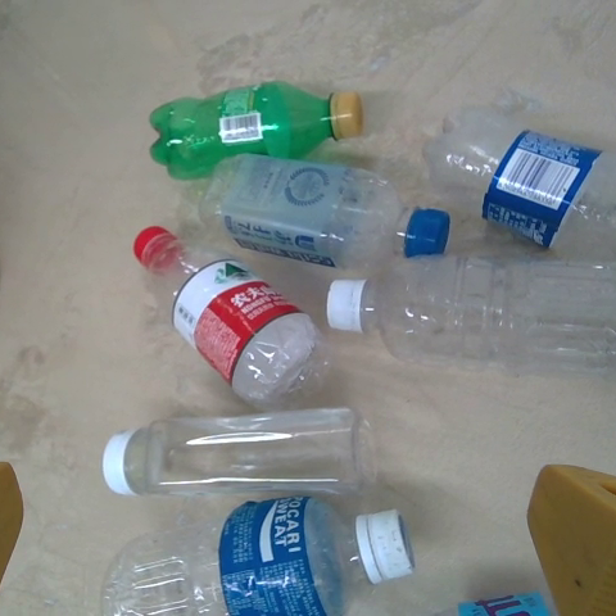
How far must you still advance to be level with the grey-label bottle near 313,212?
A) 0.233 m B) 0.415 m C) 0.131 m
A) 0.233 m
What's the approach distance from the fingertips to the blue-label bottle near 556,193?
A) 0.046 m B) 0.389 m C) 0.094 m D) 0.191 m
D) 0.191 m
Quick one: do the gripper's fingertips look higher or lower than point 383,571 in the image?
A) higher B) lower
A) higher
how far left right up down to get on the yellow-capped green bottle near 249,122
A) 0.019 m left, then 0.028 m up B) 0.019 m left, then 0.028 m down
A) 0.019 m left, then 0.028 m up
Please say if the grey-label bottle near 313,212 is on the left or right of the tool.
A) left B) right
B) right
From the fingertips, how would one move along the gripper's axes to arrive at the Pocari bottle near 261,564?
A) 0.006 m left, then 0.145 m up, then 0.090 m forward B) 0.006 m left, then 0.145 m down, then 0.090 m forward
B) 0.006 m left, then 0.145 m down, then 0.090 m forward
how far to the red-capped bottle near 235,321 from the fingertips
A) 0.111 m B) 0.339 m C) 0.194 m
C) 0.194 m
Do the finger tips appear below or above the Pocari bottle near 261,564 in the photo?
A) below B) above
B) above
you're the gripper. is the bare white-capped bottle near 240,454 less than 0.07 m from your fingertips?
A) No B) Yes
A) No
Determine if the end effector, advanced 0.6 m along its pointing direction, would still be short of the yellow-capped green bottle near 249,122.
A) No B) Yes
A) No
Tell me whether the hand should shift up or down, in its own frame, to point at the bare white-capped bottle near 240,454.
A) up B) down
B) down
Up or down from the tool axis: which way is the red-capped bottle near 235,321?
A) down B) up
A) down
